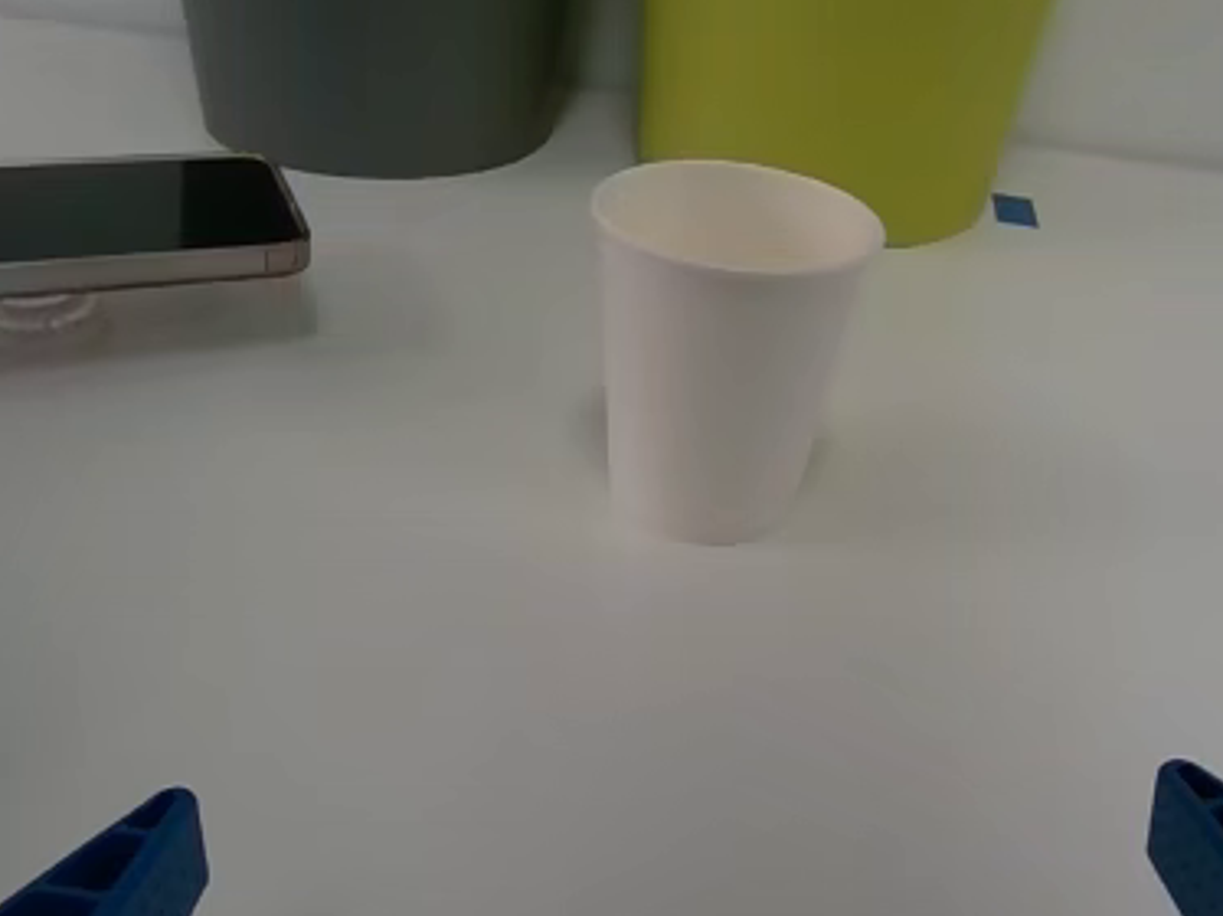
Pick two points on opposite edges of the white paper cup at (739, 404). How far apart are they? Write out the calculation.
Actual size ≈ 10.0 cm
Opposite edges: (739, 165), (739, 541)
Size in the image = 541 - 165 = 376 px
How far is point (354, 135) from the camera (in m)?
0.524
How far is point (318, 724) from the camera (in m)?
0.269
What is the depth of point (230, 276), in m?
0.375
